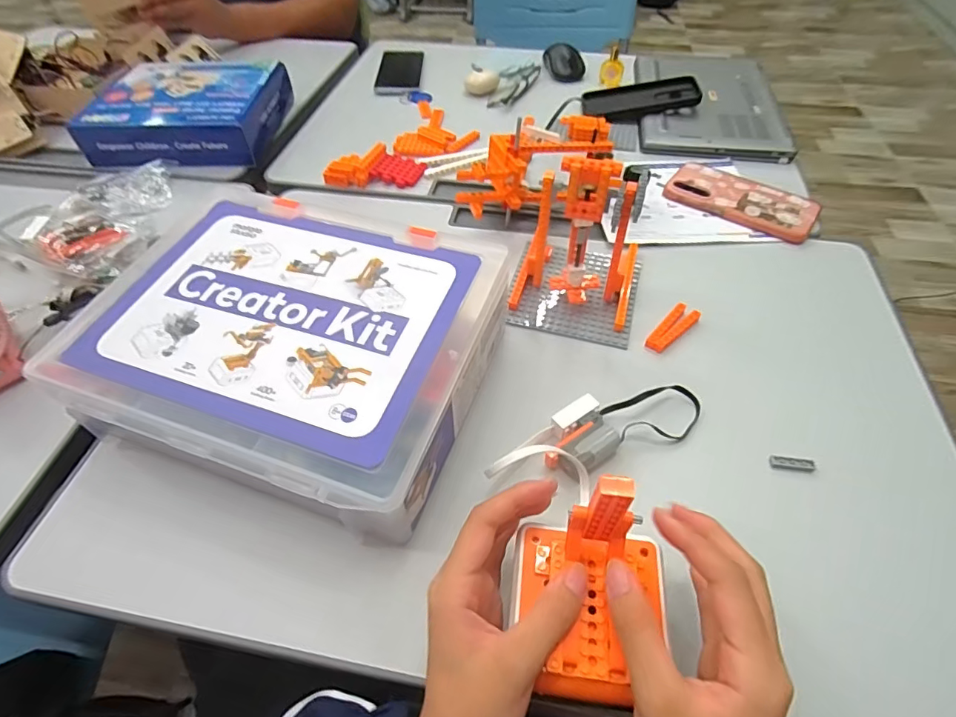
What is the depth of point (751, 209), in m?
0.595
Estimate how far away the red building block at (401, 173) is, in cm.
65.0
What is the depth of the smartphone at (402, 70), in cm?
85.7
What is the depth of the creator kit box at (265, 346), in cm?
41.2
